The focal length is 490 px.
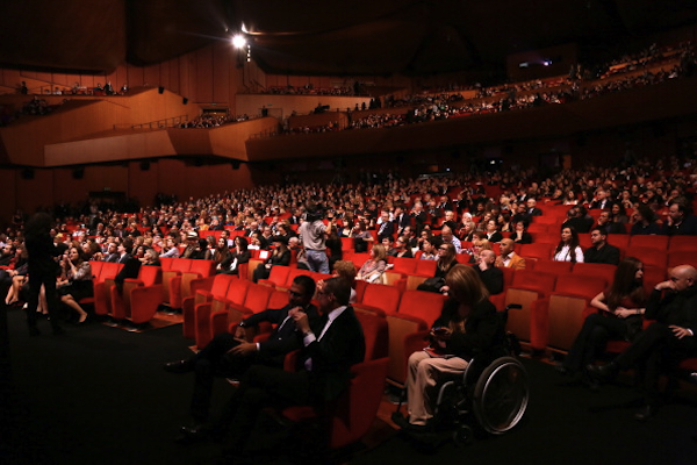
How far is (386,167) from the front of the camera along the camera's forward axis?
50.4ft

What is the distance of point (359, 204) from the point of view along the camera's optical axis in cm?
996

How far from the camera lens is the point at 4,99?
1393 centimetres

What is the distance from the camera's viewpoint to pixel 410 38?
16.2 metres

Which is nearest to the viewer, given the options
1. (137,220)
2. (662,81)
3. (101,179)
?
(662,81)

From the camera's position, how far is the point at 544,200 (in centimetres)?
814

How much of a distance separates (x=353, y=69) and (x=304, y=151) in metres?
5.56

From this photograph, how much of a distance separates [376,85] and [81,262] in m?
15.7

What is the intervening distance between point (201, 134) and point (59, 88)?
5.42m

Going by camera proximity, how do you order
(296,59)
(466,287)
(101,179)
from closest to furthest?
(466,287) < (101,179) < (296,59)

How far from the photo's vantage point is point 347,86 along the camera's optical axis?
18.9m

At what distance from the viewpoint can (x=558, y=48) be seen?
51.5 feet

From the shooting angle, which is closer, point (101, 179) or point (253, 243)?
point (253, 243)

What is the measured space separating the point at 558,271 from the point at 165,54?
1756 centimetres

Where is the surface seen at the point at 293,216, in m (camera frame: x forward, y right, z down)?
(9.44, -1.07, -0.30)

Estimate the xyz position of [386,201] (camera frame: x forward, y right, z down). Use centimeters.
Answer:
(937, 73, -59)

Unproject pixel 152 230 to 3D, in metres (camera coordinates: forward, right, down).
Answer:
(9.66, -3.90, -0.03)

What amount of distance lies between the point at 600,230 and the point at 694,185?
12.8 feet

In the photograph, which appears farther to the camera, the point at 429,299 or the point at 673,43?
the point at 673,43

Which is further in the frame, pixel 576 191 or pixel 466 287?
pixel 576 191

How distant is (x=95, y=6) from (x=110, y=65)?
368 cm

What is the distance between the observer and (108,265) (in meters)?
5.56

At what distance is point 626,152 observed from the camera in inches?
428
